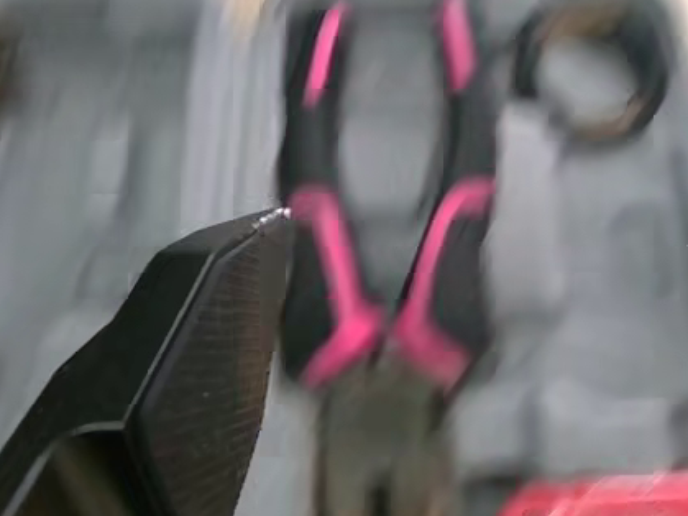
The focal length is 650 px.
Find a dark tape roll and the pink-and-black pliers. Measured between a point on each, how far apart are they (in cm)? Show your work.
Dark tape roll: at (616, 20), depth ≈ 20.0 cm
Pink-and-black pliers: at (335, 327), depth ≈ 15.1 cm
Gap across the image ≈ 11.4 cm
Depth gap = 20.0 - 15.1 = 4.9 cm
Total distance = √(gap across the image² + depth gap²) = √(11.4² + 4.9²) = 12.4 cm
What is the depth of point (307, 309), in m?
0.153
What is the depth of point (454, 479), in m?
0.148
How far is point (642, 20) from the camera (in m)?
0.199
